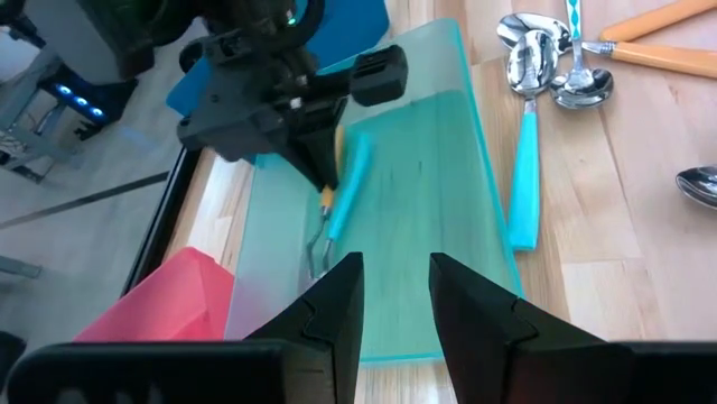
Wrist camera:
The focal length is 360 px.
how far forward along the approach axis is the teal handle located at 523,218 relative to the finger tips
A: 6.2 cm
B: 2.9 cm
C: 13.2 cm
C: 13.2 cm
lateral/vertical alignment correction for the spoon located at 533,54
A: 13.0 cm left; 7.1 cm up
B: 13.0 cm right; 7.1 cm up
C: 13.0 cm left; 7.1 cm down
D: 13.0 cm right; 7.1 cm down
B: 13.0 cm right; 7.1 cm up
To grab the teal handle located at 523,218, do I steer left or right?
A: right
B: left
A: right
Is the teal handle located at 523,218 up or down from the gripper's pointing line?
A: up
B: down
B: down
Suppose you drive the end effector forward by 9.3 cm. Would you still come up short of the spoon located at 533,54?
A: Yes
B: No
A: Yes
